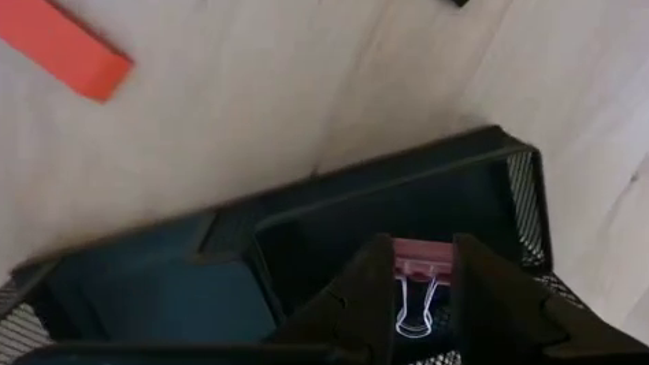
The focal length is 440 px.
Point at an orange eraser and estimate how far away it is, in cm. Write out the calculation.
Position in the image: (4, 6)
Endpoints: (30, 56), (62, 11)
Size in the image = √((62 − 30)² + (56 − 11)²) = 55 px
Real size ≈ 1.9 cm
Distance from the camera = focal length × real size ÷ size in the image = 440 × 1.9 ÷ 55 = 15.2 cm
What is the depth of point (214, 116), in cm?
17.3
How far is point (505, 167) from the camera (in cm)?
19.0
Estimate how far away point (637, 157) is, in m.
0.20
